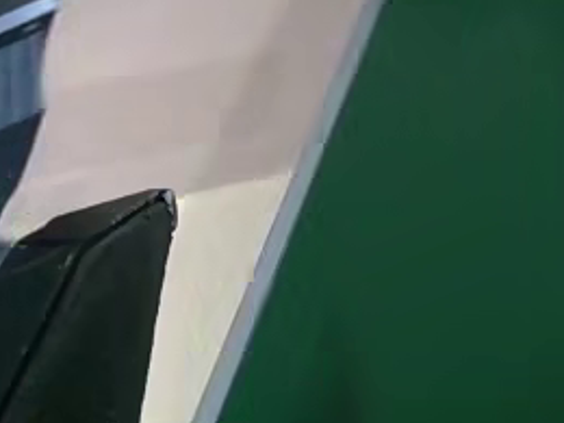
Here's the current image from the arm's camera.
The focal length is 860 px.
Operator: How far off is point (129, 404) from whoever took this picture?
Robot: ~9.0 cm
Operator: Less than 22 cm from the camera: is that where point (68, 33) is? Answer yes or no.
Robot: no
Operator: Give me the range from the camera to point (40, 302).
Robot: ~7.6 cm
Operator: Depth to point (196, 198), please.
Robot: ~34.0 cm
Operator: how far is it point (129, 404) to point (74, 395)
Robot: ~1.4 cm
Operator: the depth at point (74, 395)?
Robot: ~7.7 cm
